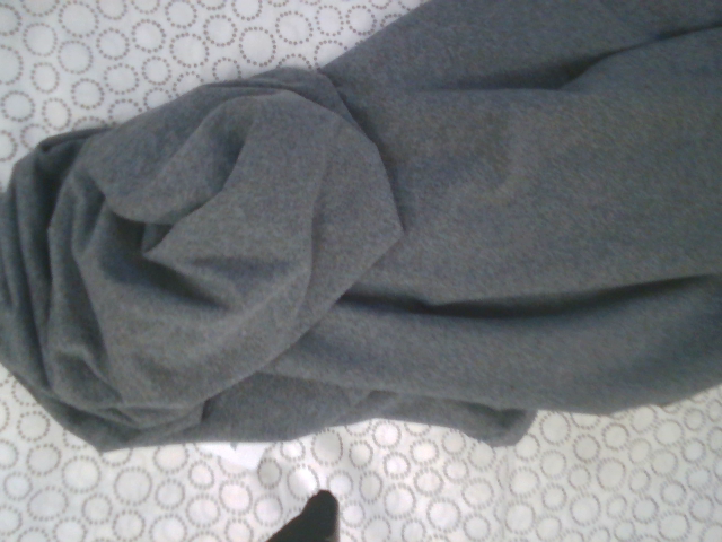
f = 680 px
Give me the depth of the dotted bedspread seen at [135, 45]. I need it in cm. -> Around 30.9 cm.
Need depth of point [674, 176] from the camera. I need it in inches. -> I'd say 12.3 in.
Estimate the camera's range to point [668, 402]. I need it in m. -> Point [668, 402] sits about 0.319 m away.
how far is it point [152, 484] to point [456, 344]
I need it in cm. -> It's about 15.6 cm.
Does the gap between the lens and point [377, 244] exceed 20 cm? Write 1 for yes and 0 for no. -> 1
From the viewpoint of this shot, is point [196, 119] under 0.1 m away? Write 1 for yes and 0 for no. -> 0
